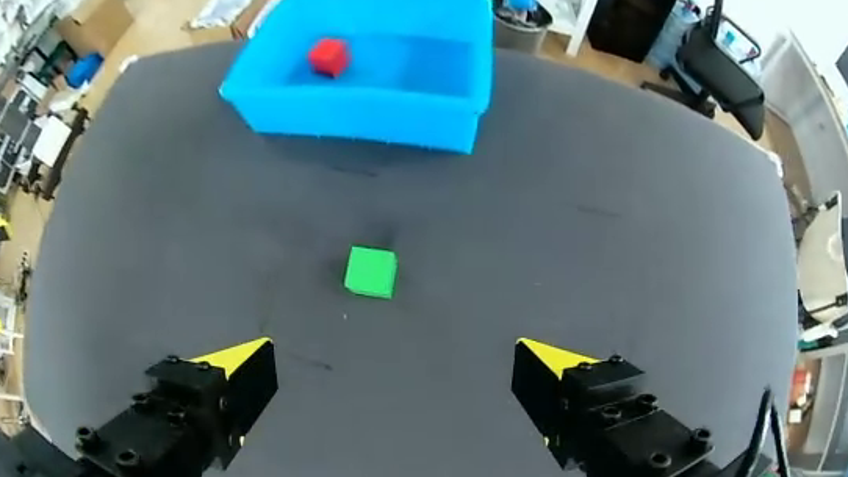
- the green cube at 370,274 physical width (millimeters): 34
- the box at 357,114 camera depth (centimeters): 25.1
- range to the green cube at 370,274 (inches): 8.6
